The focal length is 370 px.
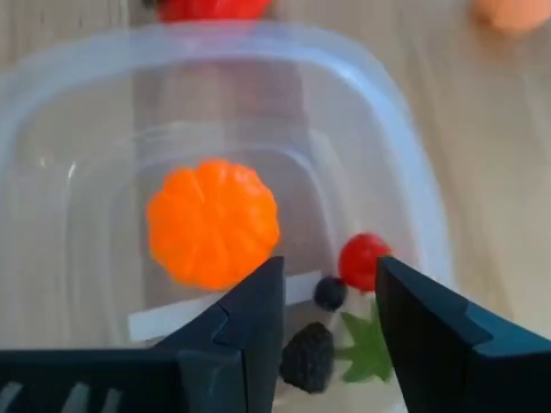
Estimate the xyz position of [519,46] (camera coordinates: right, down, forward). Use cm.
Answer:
(15.2, -10.0, 22.2)

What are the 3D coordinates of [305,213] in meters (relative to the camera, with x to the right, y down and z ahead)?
(0.016, 0.004, 0.187)

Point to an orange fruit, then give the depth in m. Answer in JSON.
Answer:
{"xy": [212, 224], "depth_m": 0.142}

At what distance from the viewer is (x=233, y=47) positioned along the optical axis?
0.168 metres

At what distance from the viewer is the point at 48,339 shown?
16.6 centimetres

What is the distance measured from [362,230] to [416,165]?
4.8 centimetres

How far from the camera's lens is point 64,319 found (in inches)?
6.63

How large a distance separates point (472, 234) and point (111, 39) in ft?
0.702

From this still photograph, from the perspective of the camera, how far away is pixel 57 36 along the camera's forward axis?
200 mm

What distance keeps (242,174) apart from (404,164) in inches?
3.72

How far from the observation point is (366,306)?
17.5 centimetres

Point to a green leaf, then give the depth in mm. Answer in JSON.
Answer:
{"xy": [367, 343], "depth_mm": 170}

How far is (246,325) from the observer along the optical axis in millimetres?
66

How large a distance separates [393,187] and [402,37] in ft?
0.309

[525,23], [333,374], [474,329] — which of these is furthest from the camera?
[525,23]

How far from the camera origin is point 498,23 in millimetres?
216

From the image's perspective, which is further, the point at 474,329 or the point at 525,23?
the point at 525,23

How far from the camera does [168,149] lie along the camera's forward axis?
7.43 inches

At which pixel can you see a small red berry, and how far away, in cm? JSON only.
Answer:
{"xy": [362, 260], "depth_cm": 16.2}

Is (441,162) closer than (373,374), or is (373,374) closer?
(373,374)

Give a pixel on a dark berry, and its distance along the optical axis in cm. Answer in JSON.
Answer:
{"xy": [308, 351], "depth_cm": 15.7}
